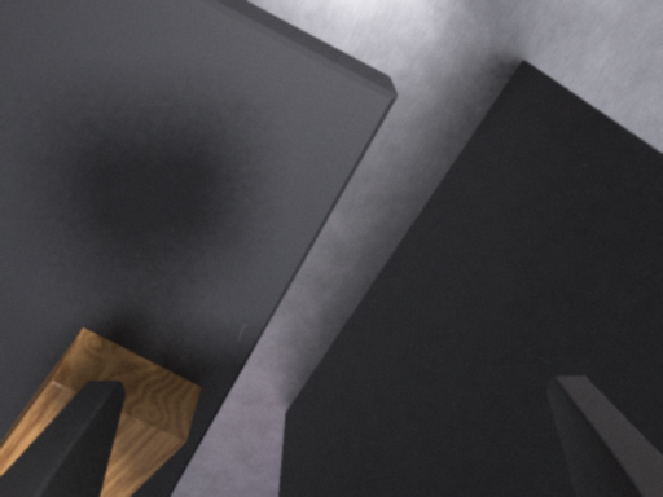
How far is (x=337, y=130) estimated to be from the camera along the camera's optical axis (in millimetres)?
179

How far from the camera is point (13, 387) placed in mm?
246

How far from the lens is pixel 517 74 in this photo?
86.6 centimetres

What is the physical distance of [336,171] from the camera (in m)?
0.187

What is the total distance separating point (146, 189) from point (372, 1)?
29.25 inches

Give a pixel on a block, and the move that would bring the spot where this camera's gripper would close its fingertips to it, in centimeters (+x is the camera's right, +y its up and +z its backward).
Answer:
[143, 416], offset (-8.0, -4.0, -10.2)

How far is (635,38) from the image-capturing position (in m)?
0.852

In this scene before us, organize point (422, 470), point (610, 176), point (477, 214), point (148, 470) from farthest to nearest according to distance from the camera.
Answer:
point (477, 214) → point (422, 470) → point (610, 176) → point (148, 470)

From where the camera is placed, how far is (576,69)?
0.878 meters

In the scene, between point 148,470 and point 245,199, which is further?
point 148,470

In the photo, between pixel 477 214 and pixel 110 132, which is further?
pixel 477 214

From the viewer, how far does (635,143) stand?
0.549 m

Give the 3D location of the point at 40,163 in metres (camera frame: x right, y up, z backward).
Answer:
(-0.105, 0.031, -0.184)

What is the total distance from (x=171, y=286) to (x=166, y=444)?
6.8cm

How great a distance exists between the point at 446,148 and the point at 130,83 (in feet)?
2.761

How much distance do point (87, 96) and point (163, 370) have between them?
0.414 feet

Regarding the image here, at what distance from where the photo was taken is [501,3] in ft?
2.696

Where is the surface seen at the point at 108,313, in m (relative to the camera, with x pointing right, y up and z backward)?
(-0.097, -0.028, -0.222)
